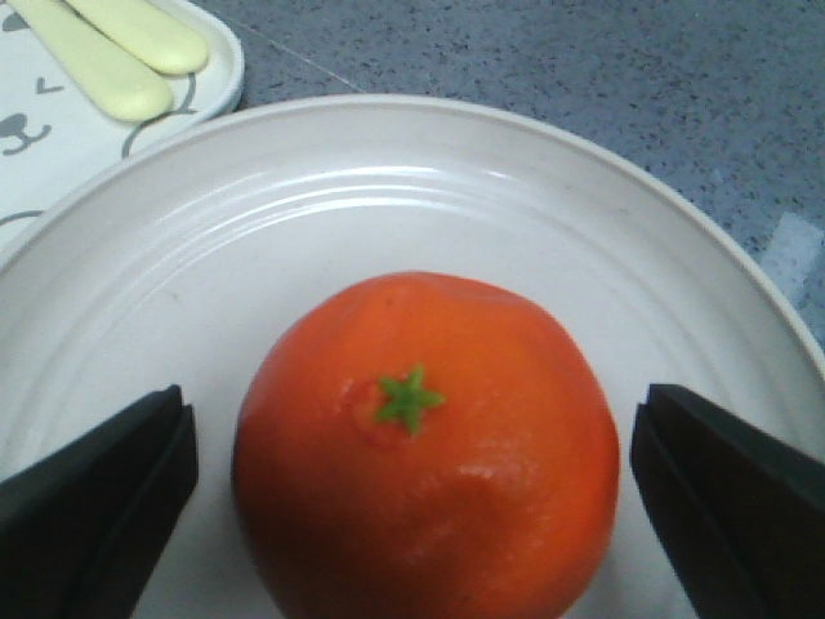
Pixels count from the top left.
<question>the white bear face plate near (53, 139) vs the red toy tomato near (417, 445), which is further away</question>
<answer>the white bear face plate</answer>
